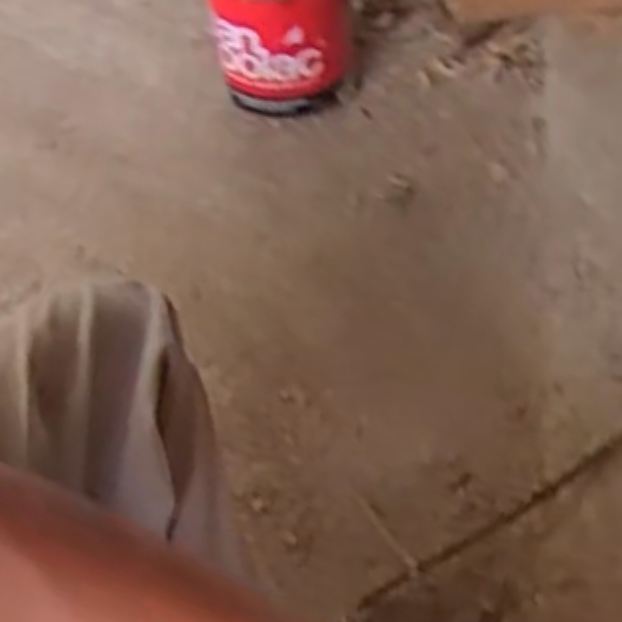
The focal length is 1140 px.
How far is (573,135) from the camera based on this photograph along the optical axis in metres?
1.119

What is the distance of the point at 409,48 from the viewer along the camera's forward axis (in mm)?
1297

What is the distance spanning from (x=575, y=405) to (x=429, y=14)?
0.582 m

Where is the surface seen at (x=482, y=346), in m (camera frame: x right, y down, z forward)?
(0.153, 0.032, 1.011)

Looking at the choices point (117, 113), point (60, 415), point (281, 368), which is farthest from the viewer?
point (117, 113)

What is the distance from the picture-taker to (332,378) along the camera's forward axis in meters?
1.017

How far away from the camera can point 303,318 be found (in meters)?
1.047

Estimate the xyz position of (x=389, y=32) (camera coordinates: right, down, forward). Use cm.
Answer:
(9.2, -32.2, 132.2)

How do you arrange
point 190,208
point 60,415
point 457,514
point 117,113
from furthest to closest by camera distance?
point 117,113, point 190,208, point 457,514, point 60,415

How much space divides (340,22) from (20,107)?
1.255 ft

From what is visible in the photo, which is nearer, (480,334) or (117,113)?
(480,334)

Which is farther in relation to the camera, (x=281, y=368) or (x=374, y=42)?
(x=374, y=42)

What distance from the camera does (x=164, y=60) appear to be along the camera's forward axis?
1.357 meters

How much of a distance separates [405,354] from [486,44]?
0.425m

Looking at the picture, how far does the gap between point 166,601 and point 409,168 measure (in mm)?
839

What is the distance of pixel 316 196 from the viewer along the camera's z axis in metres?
1.180

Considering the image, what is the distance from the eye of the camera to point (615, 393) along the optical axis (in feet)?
3.097

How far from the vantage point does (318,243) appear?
3.600 ft

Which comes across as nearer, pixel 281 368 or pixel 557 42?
pixel 281 368

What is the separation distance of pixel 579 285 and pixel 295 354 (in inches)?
10.26

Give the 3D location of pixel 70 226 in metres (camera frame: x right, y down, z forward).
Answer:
(-0.243, -0.086, 1.160)

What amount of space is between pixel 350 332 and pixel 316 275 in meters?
0.074

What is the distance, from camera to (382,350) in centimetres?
103.0
